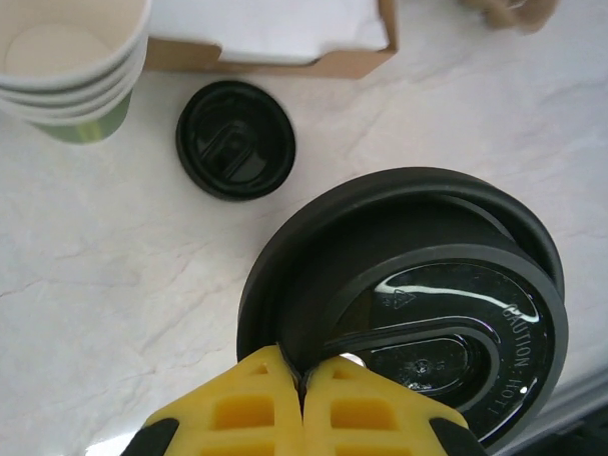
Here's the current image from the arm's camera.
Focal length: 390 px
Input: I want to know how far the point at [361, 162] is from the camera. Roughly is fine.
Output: Around 37 centimetres.
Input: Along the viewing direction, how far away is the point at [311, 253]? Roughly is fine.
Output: Somewhere near 9 centimetres.
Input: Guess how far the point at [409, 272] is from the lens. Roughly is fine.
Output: 8 centimetres, roughly.
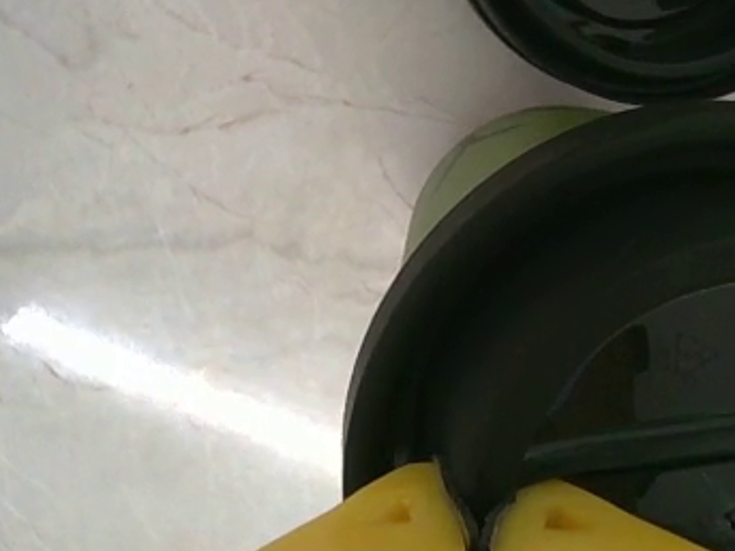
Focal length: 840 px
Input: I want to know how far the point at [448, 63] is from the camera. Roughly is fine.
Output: Around 19 centimetres.
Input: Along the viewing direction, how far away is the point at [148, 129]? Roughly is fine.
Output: Somewhere near 19 centimetres.
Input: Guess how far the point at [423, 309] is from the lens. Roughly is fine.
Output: 9 centimetres, roughly.
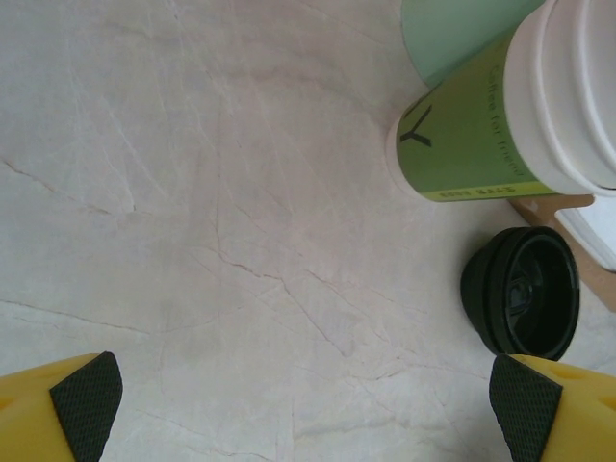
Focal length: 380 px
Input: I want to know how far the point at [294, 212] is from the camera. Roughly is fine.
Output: Around 21 centimetres.
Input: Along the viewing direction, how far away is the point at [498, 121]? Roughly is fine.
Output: Somewhere near 15 centimetres.
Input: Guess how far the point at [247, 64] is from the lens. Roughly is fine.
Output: 21 centimetres, roughly.
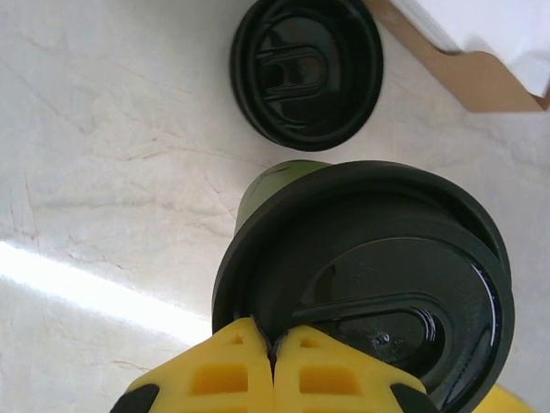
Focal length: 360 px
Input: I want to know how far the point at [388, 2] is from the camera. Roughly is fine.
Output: Around 21 centimetres.
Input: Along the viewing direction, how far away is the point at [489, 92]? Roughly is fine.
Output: Somewhere near 24 centimetres.
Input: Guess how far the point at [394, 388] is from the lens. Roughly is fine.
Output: 6 centimetres, roughly.
